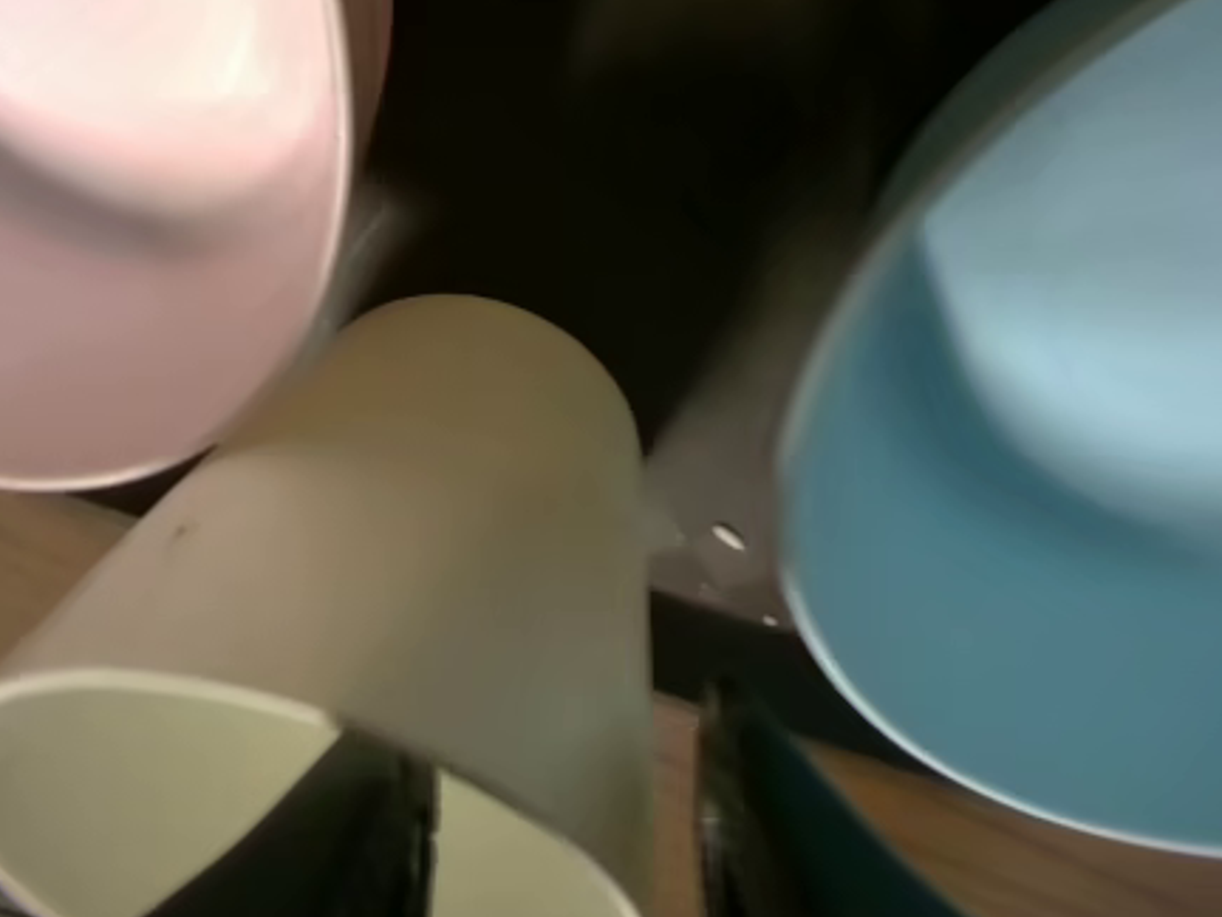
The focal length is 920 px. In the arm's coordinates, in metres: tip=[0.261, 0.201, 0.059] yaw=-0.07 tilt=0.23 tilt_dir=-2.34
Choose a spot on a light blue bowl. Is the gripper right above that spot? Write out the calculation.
Light blue bowl: pixel (1200, 703)
Spot straight below the gripper: (592, 540)
Offset right in the picture ≈ 0.089 m
Offset up in the picture ≈ -0.027 m
Picture right, in the arm's axes = (cos(yaw), sin(yaw)) = (cos(-0.07), sin(-0.07)) = (0.998, -0.070)
Picture up, in the arm's axes = (-sin(yaw), cos(yaw)) = (0.070, 0.998)
Move = offset right · picture right + offset up · picture up = 0.089 · (0.998, -0.070) + (-0.027) · (0.070, 0.998) = (0.087, -0.033) m
New position = tip + move = (0.261, 0.201) + (0.087, -0.033) = (0.348, 0.168) m
Distance to move = √(0.087² + (-0.033)²) = 0.093 m
Lined up (within 0.02 m)? 0.093 ≥ 0.02, so no
